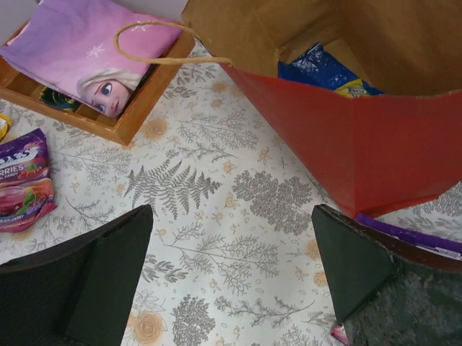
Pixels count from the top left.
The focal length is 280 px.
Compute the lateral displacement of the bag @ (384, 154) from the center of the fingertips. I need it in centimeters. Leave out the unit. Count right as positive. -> 13.1
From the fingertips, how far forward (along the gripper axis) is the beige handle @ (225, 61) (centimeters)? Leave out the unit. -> 15.5
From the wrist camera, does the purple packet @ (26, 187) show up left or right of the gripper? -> left
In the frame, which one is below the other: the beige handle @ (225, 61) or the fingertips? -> the fingertips
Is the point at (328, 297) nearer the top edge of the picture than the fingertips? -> no
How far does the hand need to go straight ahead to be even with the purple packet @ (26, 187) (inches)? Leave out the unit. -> 7.6
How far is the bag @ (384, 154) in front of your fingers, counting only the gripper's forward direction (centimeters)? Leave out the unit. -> 8.9
